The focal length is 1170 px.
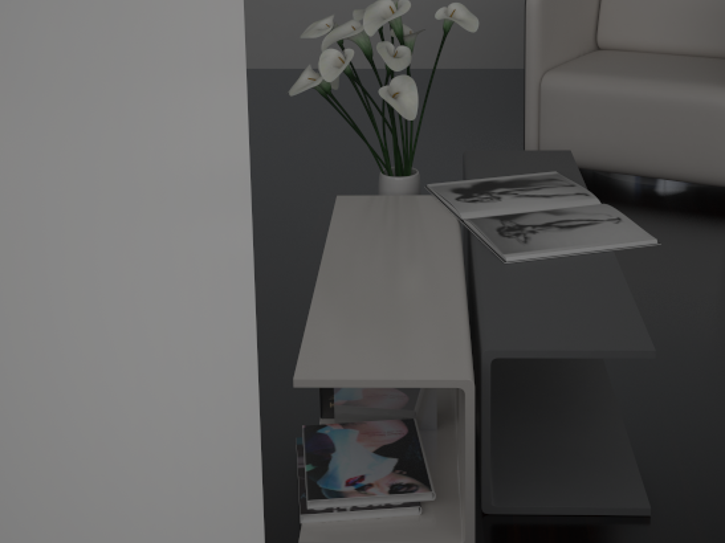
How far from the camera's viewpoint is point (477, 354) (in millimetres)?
2267

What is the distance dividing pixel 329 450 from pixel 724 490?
0.73 m

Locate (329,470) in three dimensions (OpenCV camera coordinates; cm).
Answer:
(-6, 36, 224)

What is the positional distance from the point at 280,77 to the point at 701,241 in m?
2.77

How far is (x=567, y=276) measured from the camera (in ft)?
7.78

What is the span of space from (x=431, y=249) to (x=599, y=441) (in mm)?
513

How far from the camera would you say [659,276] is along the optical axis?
3.20 m

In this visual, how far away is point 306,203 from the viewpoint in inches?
151

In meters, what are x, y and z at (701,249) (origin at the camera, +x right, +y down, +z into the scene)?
(0.97, -0.06, 3.37)

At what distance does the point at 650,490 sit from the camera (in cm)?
224

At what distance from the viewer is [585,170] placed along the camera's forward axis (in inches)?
162

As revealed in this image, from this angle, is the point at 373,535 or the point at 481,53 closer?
the point at 373,535

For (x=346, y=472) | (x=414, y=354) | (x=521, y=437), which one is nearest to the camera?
(x=414, y=354)

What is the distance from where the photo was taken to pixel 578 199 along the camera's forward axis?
2.78m

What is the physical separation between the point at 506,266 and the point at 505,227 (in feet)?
0.64

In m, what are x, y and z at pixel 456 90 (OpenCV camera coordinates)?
(0.43, -0.82, 5.32)

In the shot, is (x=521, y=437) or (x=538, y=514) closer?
(x=538, y=514)

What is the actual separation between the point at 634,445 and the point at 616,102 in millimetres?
1651

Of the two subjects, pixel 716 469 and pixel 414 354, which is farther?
pixel 716 469

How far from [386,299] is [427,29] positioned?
3.66 m

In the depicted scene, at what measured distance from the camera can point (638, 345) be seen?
2.07 metres

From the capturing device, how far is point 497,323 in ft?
7.12

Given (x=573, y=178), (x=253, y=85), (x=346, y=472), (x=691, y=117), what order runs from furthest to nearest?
1. (x=253, y=85)
2. (x=691, y=117)
3. (x=573, y=178)
4. (x=346, y=472)
